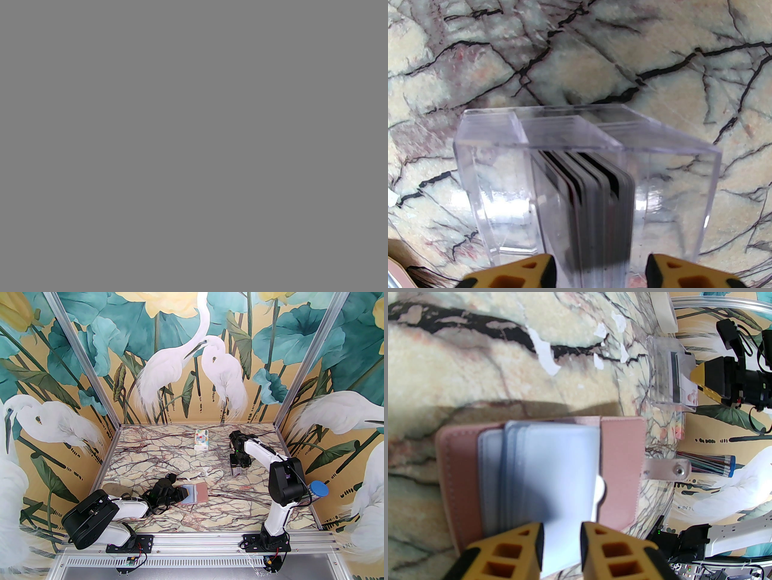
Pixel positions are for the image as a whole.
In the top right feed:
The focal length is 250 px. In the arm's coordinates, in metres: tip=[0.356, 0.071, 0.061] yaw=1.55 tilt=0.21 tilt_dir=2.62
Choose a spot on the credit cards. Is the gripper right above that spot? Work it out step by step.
Credit cards: at (597, 197)
Where the gripper would land: (609, 246)
Gap right in the picture ≈ -0.005 m
Gap up in the picture ≈ 0.031 m
Picture right, in the arm's axes = (cos(yaw), sin(yaw)) = (cos(1.55), sin(1.55)) = (0.021, 1.000)
Picture up, in the arm's axes = (-sin(yaw), cos(yaw)) = (-1.000, 0.021)
Move = gap right * picture right + gap up * picture up = -0.005 * (0.021, 1.000) + 0.031 * (-1.000, 0.021) = (-0.031, -0.004) m
Goal = tip + move = (0.356, 0.071) + (-0.031, -0.004) = (0.325, 0.067) m
Length of the move = sqrt((-0.031)^2 + (-0.004)^2) = 0.031 m
Lined up (within 0.02 m)? 0.031 >= 0.02, so no
